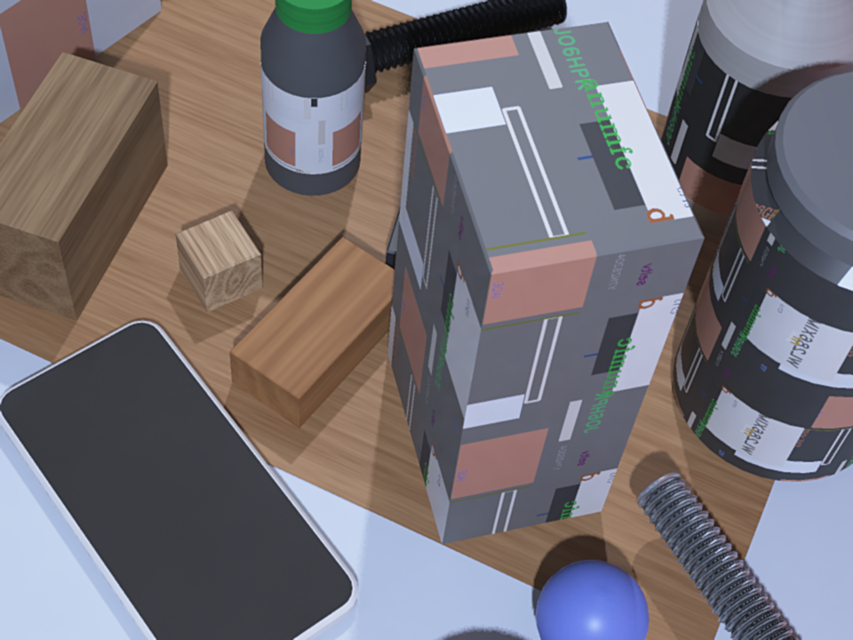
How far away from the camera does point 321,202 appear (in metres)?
0.635

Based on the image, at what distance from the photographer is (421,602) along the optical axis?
1.759 ft

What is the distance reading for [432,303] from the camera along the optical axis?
0.488 m

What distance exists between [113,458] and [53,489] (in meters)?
0.025

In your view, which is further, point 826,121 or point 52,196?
point 52,196

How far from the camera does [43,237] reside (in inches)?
21.62

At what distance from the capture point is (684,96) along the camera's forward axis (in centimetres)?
60.3

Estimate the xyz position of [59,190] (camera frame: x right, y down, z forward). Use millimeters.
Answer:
(-142, -50, 562)

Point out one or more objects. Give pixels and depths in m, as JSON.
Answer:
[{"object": "block", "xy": [75, 181], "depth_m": 0.565}]

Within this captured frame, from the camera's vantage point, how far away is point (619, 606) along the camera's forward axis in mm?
498

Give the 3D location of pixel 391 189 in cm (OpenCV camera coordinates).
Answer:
(-1.5, -5.7, 64.2)

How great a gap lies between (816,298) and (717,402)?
8.7cm

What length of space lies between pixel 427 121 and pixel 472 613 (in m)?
0.191

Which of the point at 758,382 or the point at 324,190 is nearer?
the point at 758,382

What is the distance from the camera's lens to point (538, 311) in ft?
1.396

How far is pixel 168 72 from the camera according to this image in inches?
26.42

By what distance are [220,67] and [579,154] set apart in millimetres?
292

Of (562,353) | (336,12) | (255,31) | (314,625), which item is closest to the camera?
(562,353)
